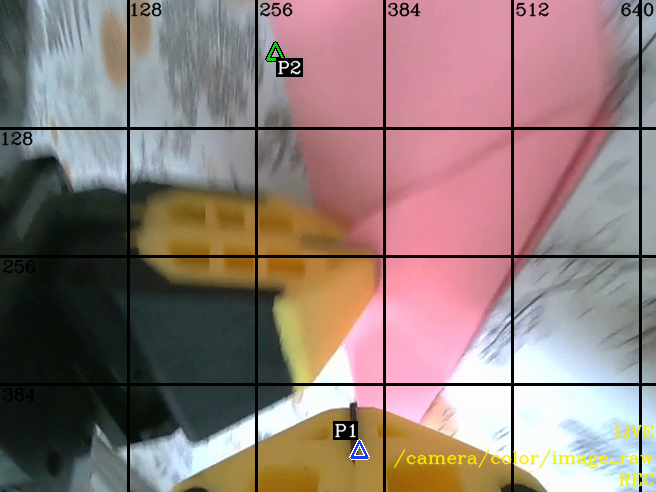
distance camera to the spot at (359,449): 2.8 inches.
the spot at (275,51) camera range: 6.3 inches.
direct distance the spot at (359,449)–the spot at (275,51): 5.2 inches.
